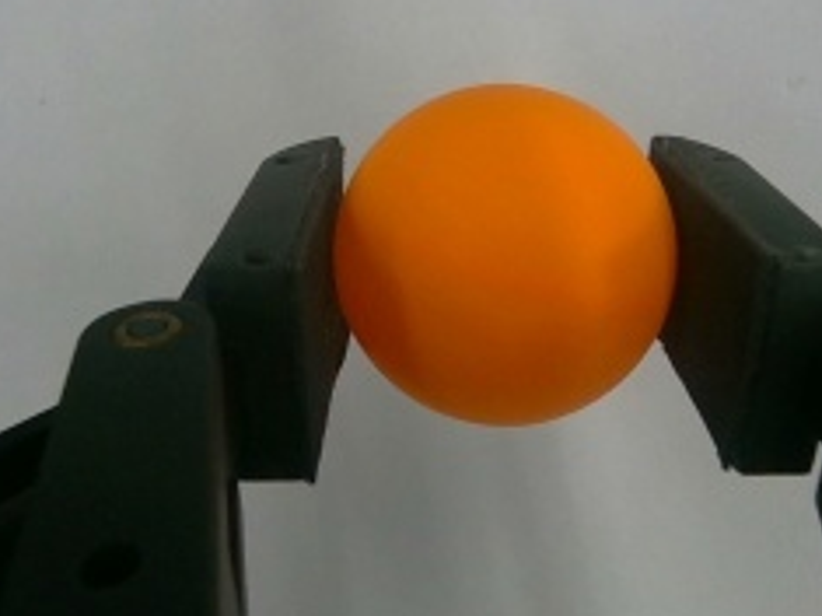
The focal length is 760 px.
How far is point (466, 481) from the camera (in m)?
0.18
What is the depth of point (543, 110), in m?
0.10
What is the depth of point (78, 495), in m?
0.06
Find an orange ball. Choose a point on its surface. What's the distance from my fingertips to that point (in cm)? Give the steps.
Where the fingertips would meet: at (502, 275), depth ≈ 11.2 cm
Orange ball: at (501, 250), depth ≈ 8.8 cm
Ahead = object depth − fingertip depth = 8.8 − 11.2 = -2.4 cm
Right of the fingertips ≈ -0.2 cm
Down from the fingertips ≈ -0.5 cm
Total distance = √(ahead² + right² + down²) = √((-2.4)² + (-0.2)² + (-0.5)²) = 2.5 cm
